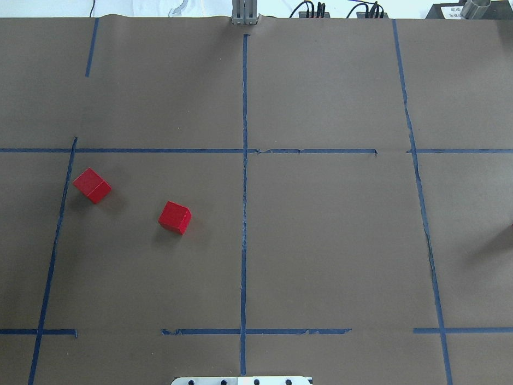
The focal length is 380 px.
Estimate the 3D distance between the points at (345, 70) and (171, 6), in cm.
60.2
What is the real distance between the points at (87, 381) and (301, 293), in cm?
44.4
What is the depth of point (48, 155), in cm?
89.1
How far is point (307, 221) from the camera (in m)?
0.839
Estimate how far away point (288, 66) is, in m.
0.986
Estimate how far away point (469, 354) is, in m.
0.746
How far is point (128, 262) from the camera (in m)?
0.801
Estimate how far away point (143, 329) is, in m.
0.758
